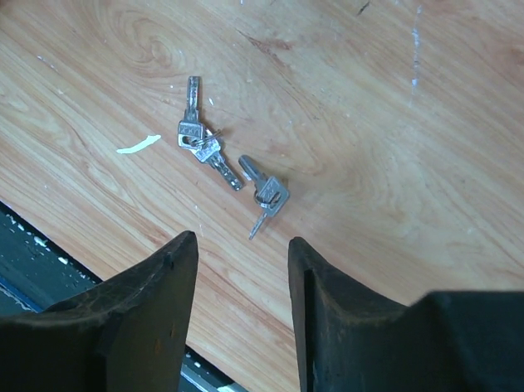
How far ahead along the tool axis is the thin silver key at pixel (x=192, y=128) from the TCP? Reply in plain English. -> In the gripper's forward direction, the gap from the tips to the thin silver key at pixel (x=192, y=128) measures 0.077 metres.
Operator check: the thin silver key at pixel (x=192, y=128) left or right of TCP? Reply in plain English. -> To center on the thin silver key at pixel (x=192, y=128), the arm must translate left.
